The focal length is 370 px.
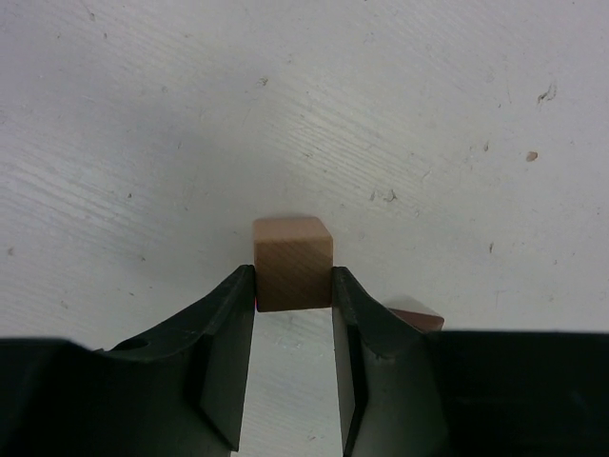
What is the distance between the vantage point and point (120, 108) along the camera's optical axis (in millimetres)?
148

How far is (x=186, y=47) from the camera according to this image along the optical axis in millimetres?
146

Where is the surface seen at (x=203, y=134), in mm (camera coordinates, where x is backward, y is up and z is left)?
(-156, 41, 45)

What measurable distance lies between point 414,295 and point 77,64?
0.181 metres

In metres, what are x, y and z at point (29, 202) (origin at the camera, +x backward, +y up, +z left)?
(-0.153, 0.012, 0.117)

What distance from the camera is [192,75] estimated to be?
14.9cm

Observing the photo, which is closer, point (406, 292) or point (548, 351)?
point (548, 351)

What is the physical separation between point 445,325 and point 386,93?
4.83 inches

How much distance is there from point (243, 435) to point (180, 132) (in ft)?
0.520

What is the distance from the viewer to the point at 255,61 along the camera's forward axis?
0.495 ft

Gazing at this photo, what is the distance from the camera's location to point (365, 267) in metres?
0.182

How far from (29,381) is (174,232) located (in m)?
0.135

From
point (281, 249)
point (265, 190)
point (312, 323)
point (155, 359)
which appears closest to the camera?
point (155, 359)

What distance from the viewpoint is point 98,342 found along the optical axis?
17.3cm

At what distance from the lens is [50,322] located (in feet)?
0.550

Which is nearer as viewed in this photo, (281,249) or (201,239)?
(281,249)

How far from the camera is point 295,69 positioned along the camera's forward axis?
154 millimetres

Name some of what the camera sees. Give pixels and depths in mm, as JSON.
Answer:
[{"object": "tan block", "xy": [293, 252], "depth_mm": 135}]
